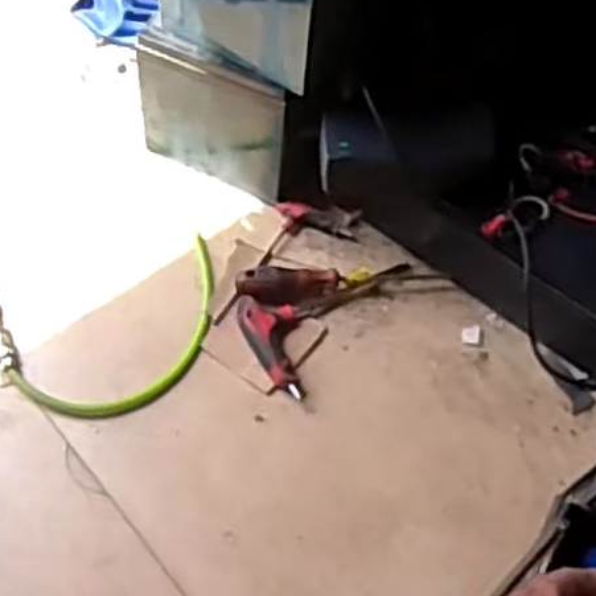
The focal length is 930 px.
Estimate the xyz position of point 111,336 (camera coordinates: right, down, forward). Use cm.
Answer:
(-19.6, 4.0, 96.4)

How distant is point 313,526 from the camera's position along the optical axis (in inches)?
34.18

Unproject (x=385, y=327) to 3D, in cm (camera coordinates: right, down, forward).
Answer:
(8.9, 3.2, 99.7)

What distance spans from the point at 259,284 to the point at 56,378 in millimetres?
232

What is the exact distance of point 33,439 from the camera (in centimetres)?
89.4

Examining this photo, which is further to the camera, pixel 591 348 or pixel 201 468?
pixel 591 348

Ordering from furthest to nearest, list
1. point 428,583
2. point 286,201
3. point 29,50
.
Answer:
point 29,50
point 286,201
point 428,583

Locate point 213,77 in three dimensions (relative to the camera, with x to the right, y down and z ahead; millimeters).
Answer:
(-90, -229, 988)

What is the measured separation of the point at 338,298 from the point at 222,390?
6.50 inches

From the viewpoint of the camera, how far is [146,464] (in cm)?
89.0

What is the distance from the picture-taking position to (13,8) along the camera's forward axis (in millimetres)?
1268

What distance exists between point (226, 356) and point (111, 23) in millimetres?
534

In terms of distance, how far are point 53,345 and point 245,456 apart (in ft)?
0.771

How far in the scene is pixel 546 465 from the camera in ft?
2.972

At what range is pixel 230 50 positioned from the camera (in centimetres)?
94.4

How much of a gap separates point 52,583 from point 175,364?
0.254m

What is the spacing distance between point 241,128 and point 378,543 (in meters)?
0.455

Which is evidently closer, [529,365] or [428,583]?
[428,583]

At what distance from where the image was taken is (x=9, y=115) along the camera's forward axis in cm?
115.0

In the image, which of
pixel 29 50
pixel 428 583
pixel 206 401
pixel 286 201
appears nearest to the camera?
pixel 428 583

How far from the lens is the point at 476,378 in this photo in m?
0.953

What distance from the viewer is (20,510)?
0.857 metres
